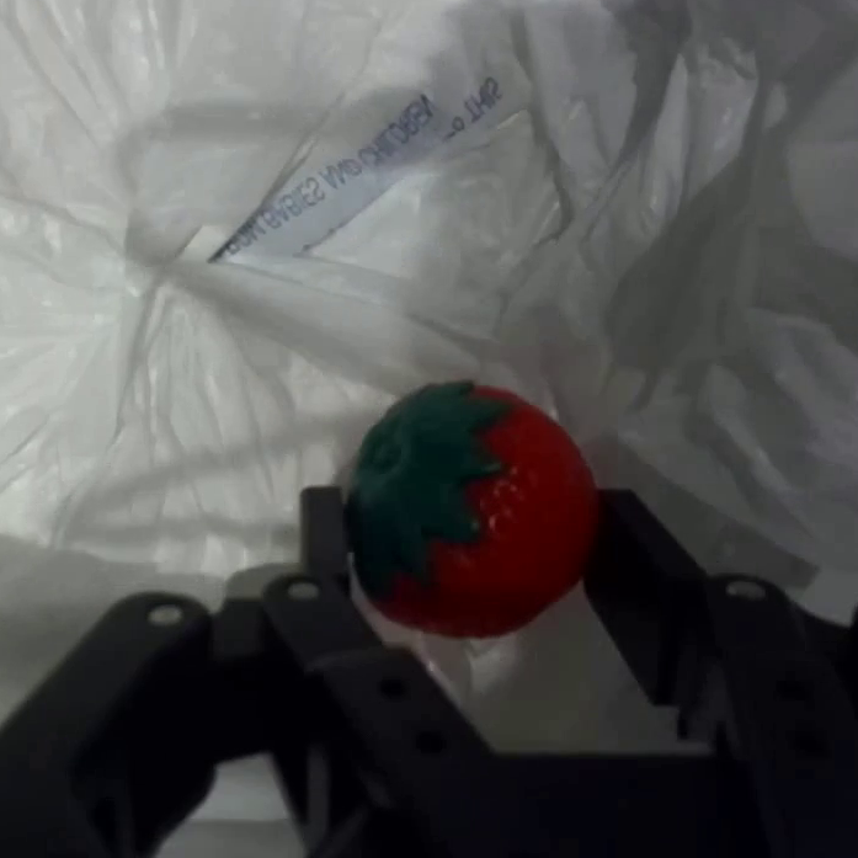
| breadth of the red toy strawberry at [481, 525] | 4.2 cm |
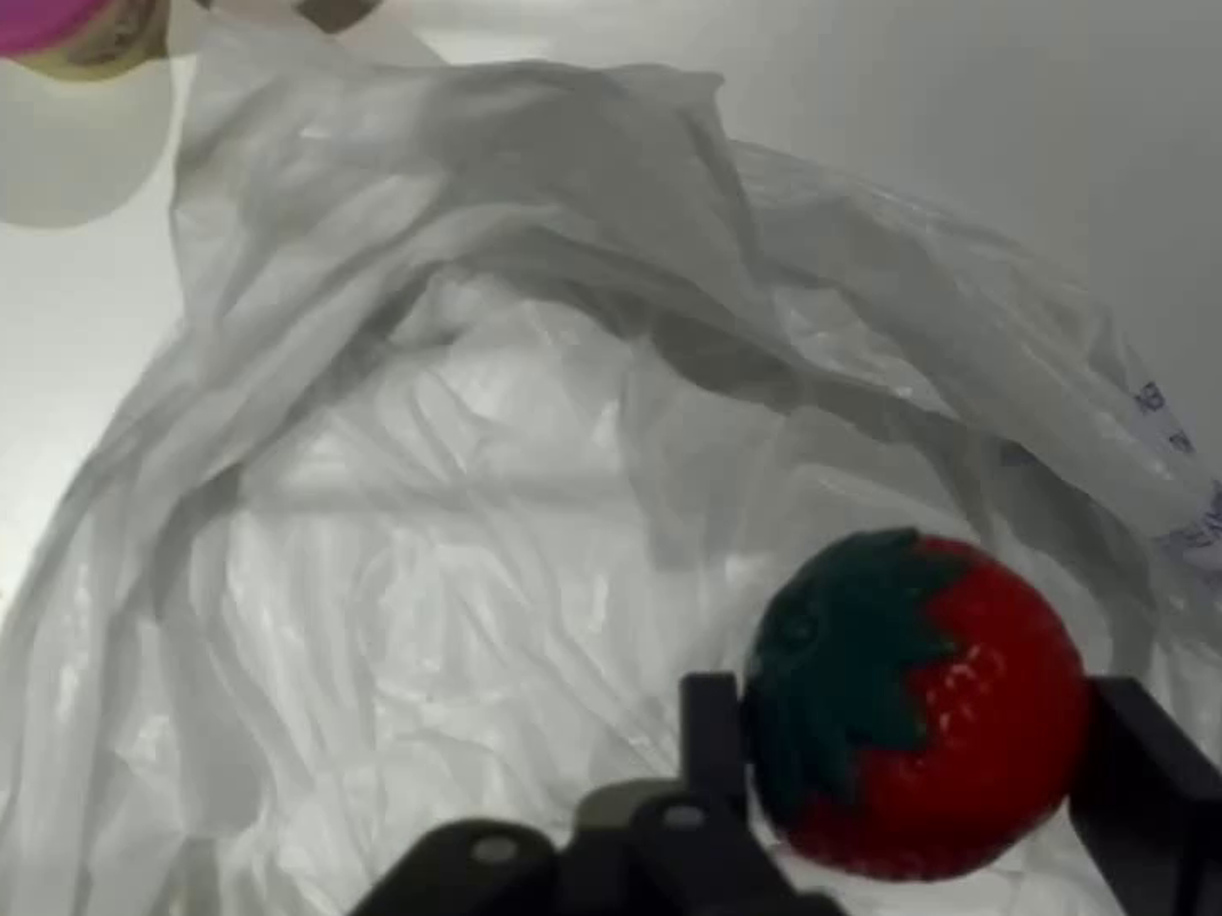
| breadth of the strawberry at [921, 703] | 4.3 cm |
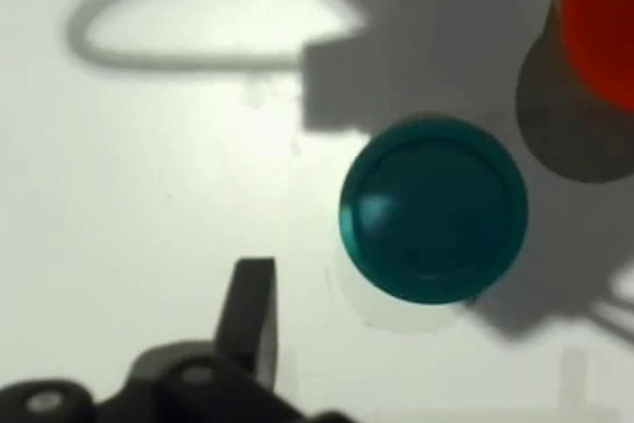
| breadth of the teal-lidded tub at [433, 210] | 5.0 cm |
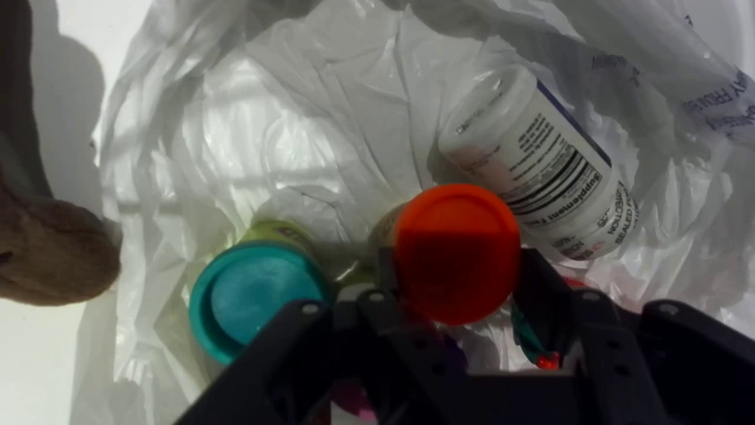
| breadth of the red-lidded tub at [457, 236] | 4.6 cm |
